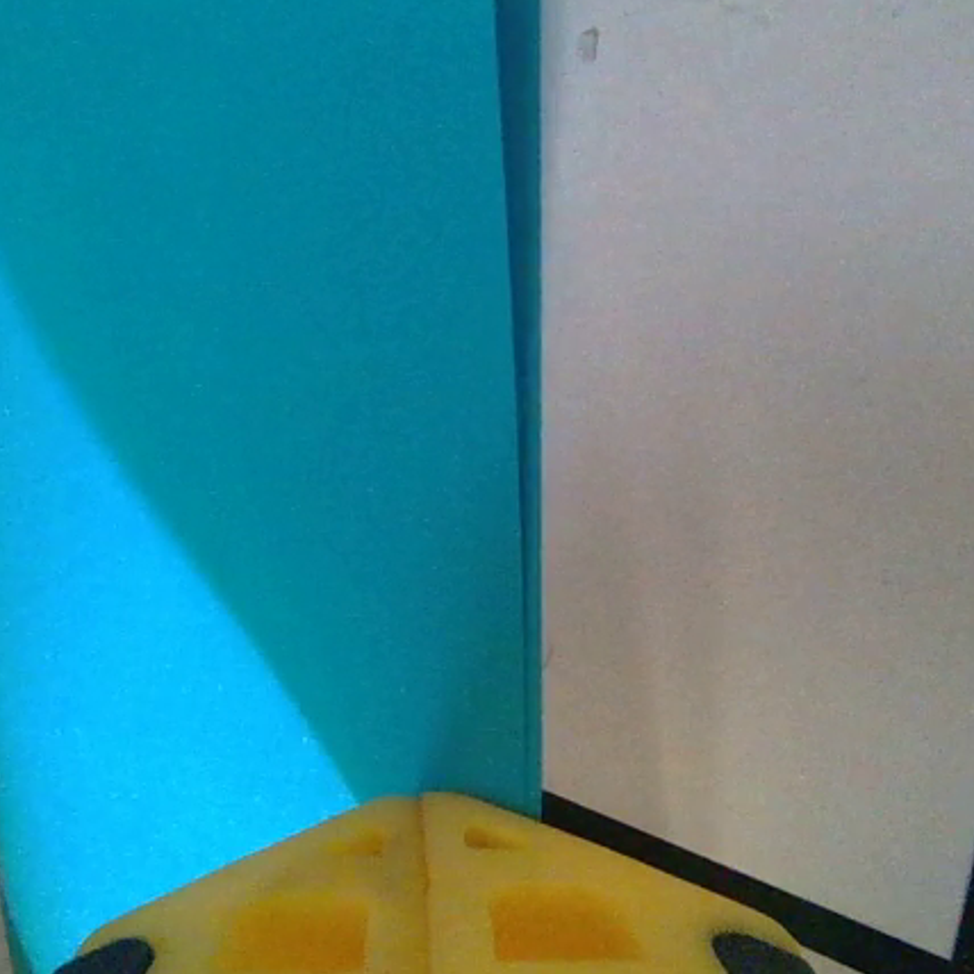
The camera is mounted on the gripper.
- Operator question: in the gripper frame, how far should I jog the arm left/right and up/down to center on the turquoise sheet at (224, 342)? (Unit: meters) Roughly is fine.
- Left by 0.02 meters / up by 0.05 meters.
